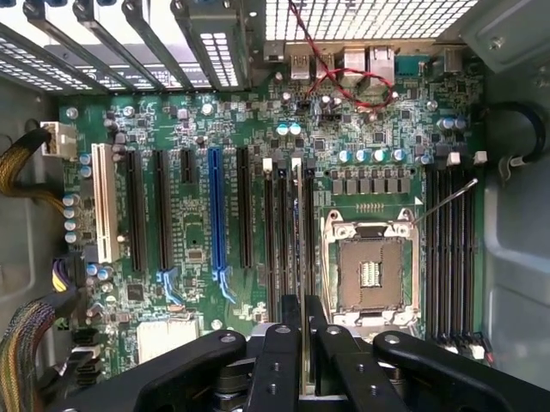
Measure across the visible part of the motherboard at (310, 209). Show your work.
Real span ≈ 31.7 cm
Opposite edges: (66, 233), (482, 193)
Apparent span = √((482 − 66)² + (233 − 193)²) = 418 px
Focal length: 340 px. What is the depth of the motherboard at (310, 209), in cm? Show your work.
Distance from the camera = focal length × real span / apparent span = 340 × 31.7 / 418 = 25.8 cm
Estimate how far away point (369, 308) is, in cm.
26.4
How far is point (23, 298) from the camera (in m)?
0.22
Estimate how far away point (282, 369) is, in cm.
8.4
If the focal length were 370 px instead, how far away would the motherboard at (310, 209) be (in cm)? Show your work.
Distance from the camera = focal length × real span / apparent span = 370 × 31.7 / 418 = 28.1 cm
